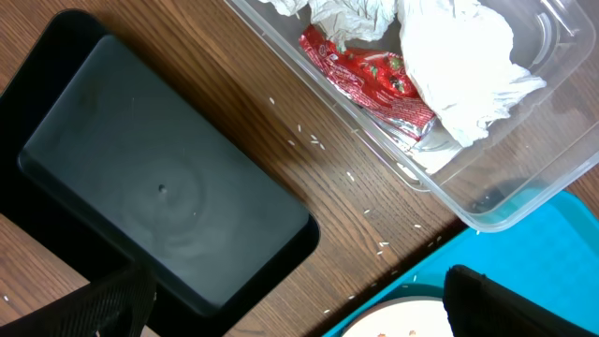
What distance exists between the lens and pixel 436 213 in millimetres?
287

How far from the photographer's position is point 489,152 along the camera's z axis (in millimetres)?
273

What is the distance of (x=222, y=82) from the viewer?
0.887ft

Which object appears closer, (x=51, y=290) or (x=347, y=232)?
(x=347, y=232)

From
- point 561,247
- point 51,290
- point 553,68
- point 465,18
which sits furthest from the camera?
point 51,290

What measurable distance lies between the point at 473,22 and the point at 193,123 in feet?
0.797

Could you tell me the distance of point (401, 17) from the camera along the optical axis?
229 millimetres

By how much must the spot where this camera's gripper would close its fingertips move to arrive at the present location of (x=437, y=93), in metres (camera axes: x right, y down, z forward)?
(0.102, -0.090, 0.128)

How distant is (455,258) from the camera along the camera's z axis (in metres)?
0.294

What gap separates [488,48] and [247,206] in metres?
0.242

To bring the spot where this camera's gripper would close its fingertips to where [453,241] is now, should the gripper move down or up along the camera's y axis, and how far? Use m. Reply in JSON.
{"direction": "down", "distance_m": 0.035}

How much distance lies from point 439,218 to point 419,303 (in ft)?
0.282

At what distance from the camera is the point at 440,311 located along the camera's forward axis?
29.7 centimetres

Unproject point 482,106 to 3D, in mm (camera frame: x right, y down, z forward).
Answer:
(138, -48, 228)

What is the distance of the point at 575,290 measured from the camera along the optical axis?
11.61 inches

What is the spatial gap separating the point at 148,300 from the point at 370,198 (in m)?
0.225

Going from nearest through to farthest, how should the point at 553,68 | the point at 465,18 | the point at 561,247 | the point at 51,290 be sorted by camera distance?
1. the point at 465,18
2. the point at 553,68
3. the point at 561,247
4. the point at 51,290

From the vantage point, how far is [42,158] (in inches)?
11.40

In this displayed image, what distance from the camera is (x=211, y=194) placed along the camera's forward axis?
0.291m

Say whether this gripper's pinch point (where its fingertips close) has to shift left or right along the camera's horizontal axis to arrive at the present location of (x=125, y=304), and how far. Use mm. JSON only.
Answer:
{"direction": "left", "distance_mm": 45}

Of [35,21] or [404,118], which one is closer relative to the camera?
[404,118]

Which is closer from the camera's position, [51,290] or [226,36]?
[226,36]

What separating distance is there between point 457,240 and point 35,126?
0.410 m

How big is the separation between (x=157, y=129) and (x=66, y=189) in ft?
0.373

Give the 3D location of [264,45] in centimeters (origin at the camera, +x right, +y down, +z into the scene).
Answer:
(-3.1, -10.7, 26.2)

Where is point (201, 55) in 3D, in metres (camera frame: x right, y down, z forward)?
(-0.086, -0.100, 0.266)

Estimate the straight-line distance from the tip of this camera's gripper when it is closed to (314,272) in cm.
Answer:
22.4
